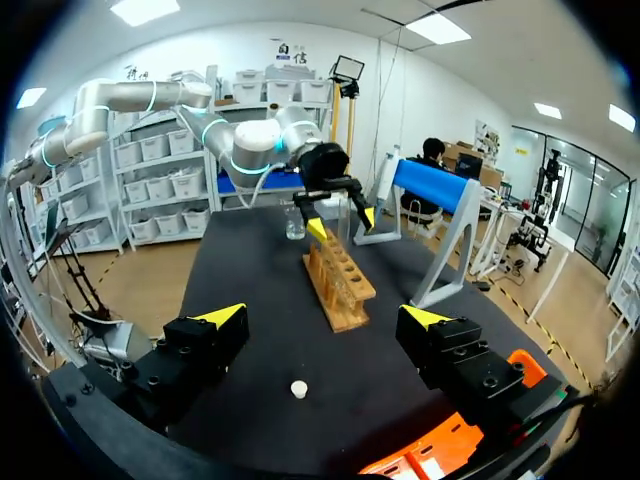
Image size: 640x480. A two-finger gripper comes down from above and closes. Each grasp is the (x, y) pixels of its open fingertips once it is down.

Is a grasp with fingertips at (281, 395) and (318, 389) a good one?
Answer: Yes

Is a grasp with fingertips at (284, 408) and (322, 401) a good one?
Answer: No

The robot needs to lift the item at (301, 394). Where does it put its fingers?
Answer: [[285, 393], [314, 390]]

